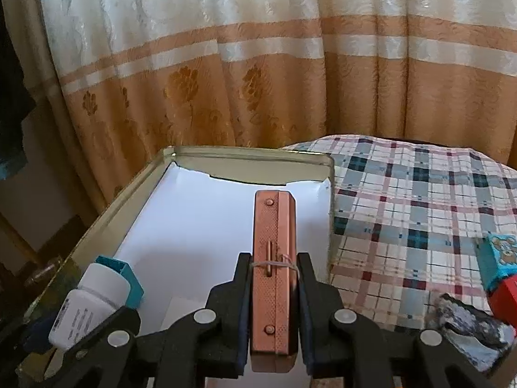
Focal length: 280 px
Which side of centre would the plaid cloth at (x=429, y=203) appear on in a copy of this photo wrongly mirrored left-to-right twice, right or left?

Right.

Would a person facing the camera need to reach to their right to get the plaid cloth at (x=429, y=203)?

No.

